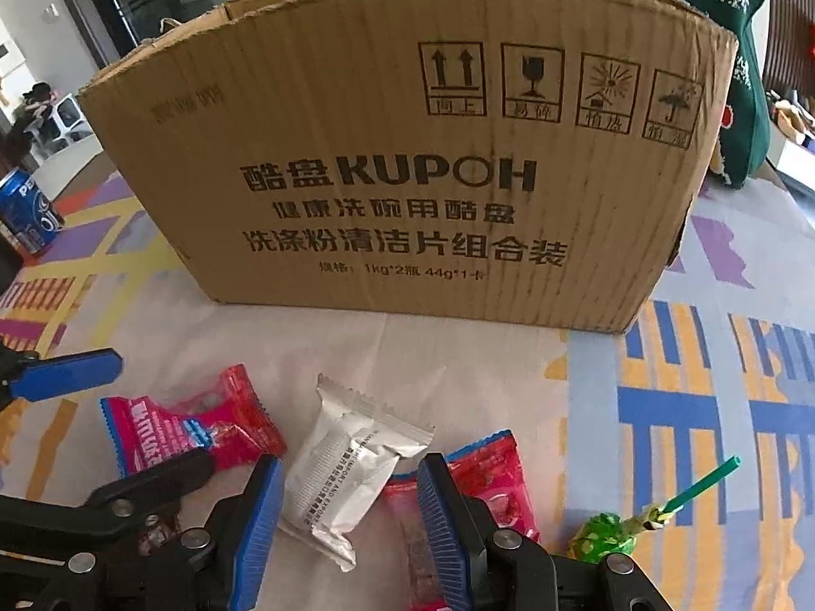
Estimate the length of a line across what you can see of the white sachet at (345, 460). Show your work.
Actual span ≈ 5.6 cm
Edges: (303, 538), (378, 402)
Span in pixels = √((378 − 303)² + (538 − 402)²) = 155 px
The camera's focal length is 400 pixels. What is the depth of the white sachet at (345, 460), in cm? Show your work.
Distance = focal length × actual span ÷ span in pixels = 400 × 5.6 ÷ 155 = 14.5 cm
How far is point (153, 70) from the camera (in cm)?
9.3
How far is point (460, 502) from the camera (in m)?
0.09
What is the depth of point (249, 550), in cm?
7.7
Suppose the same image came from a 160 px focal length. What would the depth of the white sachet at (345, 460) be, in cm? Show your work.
Distance = focal length × actual span ÷ span in pixels = 160 × 5.6 ÷ 155 = 5.8 cm
